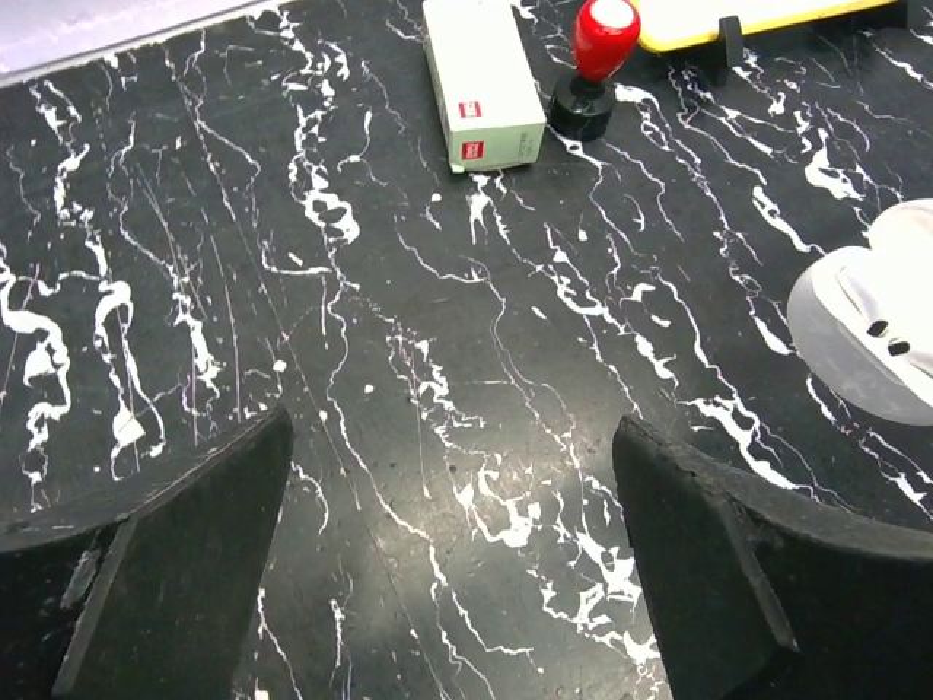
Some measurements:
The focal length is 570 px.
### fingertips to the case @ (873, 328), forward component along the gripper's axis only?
0.4 in

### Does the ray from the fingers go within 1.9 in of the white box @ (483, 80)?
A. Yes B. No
A. Yes

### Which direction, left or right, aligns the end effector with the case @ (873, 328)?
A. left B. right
B. right

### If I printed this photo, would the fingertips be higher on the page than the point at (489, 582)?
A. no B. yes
B. yes

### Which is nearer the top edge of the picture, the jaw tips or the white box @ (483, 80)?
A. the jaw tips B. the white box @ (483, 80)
B. the white box @ (483, 80)

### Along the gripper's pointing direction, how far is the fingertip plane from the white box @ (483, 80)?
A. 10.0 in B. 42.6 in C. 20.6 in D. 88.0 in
A. 10.0 in

